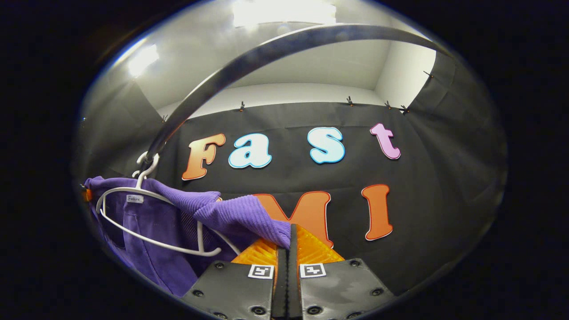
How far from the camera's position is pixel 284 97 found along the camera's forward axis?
111.2 centimetres

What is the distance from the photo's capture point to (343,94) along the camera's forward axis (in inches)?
45.95

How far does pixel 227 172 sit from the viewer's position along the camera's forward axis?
549 mm

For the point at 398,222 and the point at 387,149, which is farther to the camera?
the point at 387,149

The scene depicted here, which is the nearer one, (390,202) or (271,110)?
(390,202)

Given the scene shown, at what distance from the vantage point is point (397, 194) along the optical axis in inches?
18.43

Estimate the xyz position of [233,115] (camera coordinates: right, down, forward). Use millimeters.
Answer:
(-281, -290, 688)

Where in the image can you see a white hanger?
(147,222)

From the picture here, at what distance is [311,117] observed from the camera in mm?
650

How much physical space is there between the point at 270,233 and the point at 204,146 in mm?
659

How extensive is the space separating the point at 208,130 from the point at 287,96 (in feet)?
2.564

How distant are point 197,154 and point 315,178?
1.819 feet

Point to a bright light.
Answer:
(284, 11)

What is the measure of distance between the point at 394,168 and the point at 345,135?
11.70 inches

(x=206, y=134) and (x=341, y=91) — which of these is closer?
(x=206, y=134)

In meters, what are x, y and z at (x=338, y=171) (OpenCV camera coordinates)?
(0.203, 0.037, 0.523)

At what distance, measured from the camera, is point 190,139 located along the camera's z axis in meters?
0.634

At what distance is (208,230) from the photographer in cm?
14.5

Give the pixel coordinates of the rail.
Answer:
(249,58)

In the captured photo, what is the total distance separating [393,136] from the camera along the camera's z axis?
59.2 centimetres
